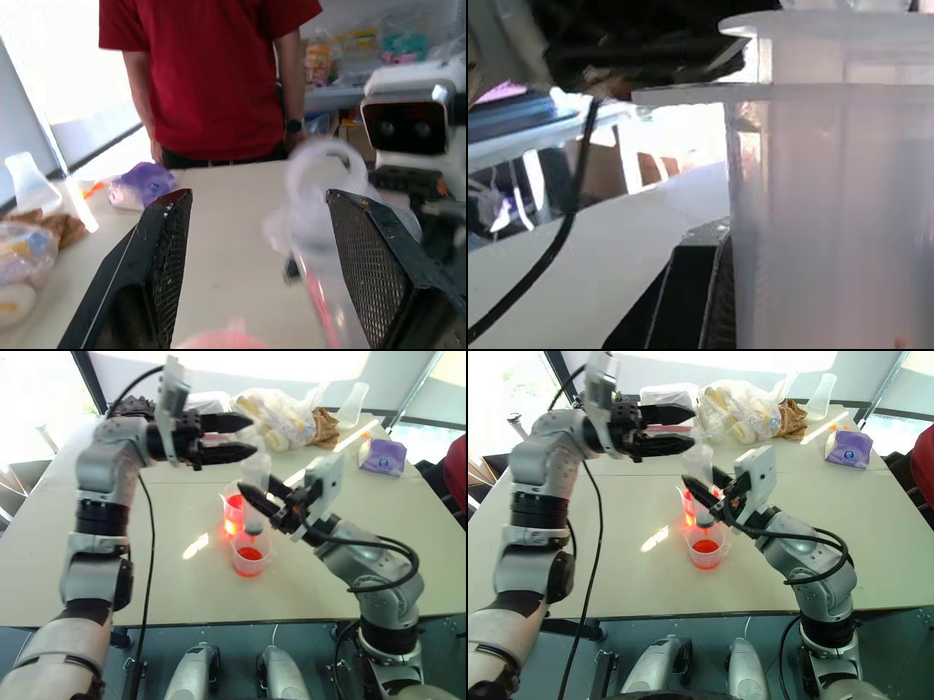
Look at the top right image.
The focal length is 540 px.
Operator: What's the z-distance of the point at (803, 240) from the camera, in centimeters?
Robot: 7.4
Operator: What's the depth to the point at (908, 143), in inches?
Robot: 2.7
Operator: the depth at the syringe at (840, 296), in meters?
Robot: 0.073
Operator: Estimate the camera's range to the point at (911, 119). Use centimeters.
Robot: 6.7
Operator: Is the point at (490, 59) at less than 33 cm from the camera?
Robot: yes
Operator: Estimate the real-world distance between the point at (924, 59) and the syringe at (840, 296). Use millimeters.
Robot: 34
